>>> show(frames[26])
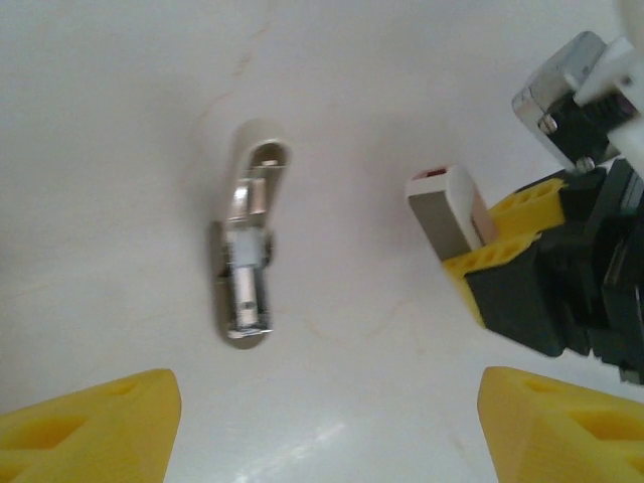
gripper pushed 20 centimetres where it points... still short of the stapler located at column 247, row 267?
No.
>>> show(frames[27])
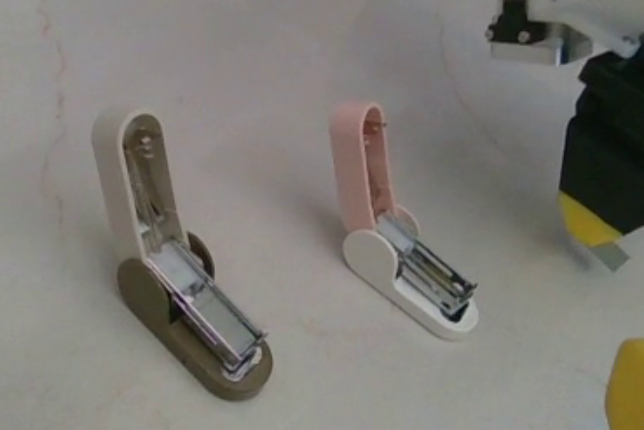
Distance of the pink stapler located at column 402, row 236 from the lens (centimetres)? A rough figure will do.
30 centimetres.
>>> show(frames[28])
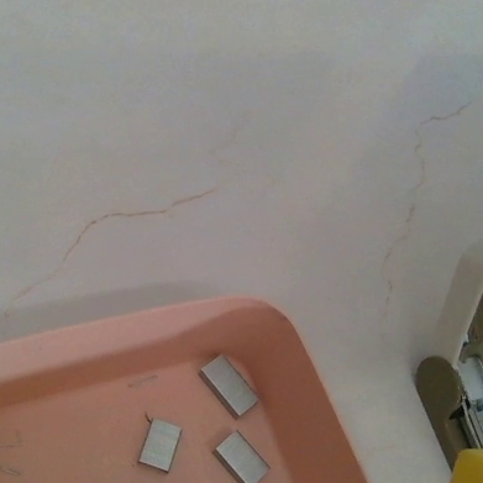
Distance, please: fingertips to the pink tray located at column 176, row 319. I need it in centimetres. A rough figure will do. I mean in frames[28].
I estimate 9 centimetres.
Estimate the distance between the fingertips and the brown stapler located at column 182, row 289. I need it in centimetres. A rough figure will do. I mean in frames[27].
Something like 16 centimetres.
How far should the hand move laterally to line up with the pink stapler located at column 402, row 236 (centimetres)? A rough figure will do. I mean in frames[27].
5 centimetres right to line up with the pink stapler located at column 402, row 236.
